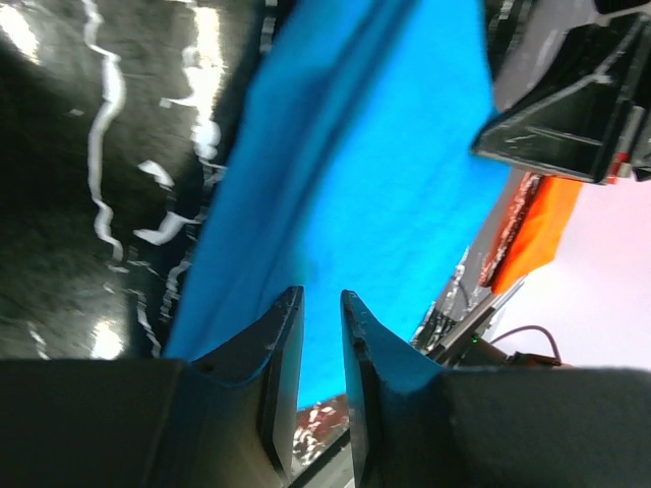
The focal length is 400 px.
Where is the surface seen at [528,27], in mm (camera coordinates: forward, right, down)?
(269, 138, -151)

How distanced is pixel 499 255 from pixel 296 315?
1.617ft

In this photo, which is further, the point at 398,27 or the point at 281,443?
the point at 398,27

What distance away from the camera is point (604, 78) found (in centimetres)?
24.3

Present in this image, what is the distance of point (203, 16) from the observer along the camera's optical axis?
0.368ft

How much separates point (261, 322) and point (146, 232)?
0.055 m

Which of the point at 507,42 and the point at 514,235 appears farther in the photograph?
the point at 514,235

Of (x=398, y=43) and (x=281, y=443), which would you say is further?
(x=398, y=43)

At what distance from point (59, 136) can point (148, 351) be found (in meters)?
0.090

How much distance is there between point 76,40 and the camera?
9.4 centimetres

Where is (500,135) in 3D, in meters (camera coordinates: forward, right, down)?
(0.245, 0.108, -0.070)

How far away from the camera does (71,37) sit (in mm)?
93

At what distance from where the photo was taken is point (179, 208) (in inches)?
5.39

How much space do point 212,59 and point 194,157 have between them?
0.101 feet

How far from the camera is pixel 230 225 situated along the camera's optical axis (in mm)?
148

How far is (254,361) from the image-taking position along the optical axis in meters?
0.081

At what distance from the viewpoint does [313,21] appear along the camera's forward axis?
0.429 feet

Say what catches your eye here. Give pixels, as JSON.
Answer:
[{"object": "cloth", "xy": [376, 173]}]
